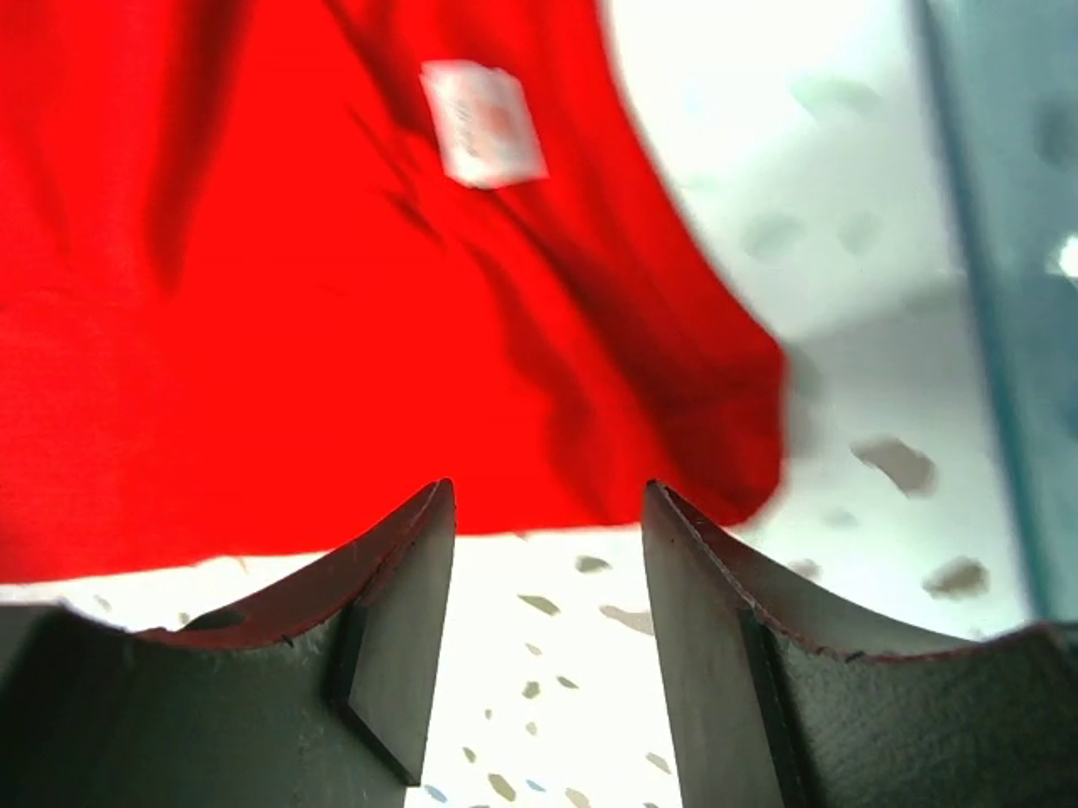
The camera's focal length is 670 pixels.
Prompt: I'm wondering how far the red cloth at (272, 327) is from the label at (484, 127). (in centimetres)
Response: Around 11.0cm.

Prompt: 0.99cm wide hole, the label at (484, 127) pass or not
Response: No.

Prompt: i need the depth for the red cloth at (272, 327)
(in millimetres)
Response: The depth is 226mm.

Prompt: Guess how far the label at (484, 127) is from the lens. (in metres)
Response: Around 0.163m.

